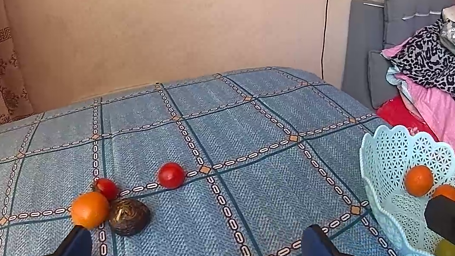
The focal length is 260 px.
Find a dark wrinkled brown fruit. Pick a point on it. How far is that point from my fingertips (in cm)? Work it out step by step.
Where the fingertips would meet: pixel (193, 223), depth ~ 13.1 cm
Dark wrinkled brown fruit: pixel (129, 211), depth ~ 23.7 cm
Forward = object depth - fingertip depth = 23.7 - 13.1 = 10.6 cm
Right of the fingertips ~ -6.0 cm
Down from the fingertips ~ 1.8 cm
Straight-line distance = sqrt(forward**2 + right**2 + down**2) = sqrt(10.6**2 + (-6.0)**2 + 1.8**2) = 12.3 cm
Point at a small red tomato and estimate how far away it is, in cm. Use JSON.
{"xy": [106, 188], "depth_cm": 26.5}
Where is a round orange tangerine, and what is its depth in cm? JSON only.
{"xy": [89, 209], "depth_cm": 23.6}
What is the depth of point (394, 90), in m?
1.104
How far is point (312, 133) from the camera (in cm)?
33.8
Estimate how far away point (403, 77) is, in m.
1.008
